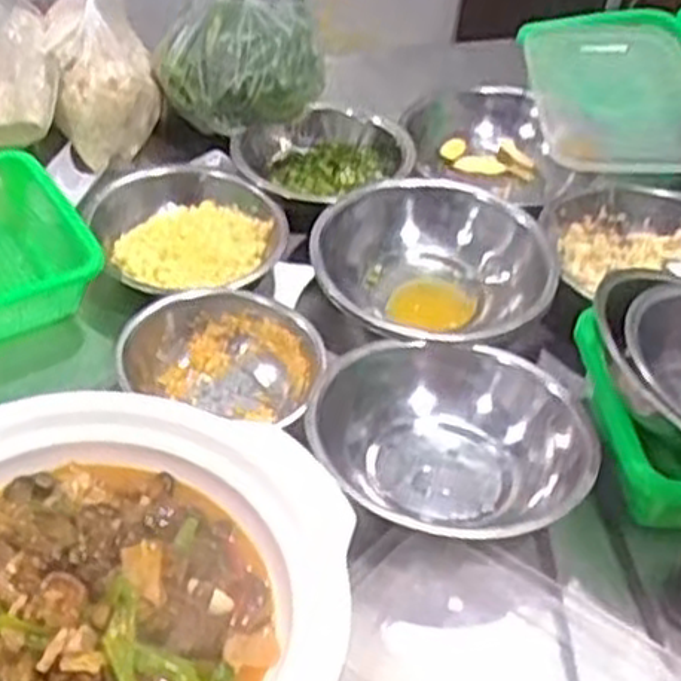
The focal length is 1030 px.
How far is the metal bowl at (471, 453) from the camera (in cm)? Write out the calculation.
Edge pixels: (304, 430), (601, 453)
Real size ≈ 19.7 cm
Apparent size = √((601 - 304)² + (453 - 430)²) = 298 px
Depth = focal length × real size / apparent size = 1030 × 19.7 / 298 = 68.1 cm
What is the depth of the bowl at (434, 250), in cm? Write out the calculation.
Edge pixels: (308, 252), (559, 267)
Real size ≈ 19.8 cm
Apparent size = √((559 - 308)² + (267 - 252)²) = 251 px
Depth = focal length × real size / apparent size = 1030 × 19.8 / 251 = 81.3 cm
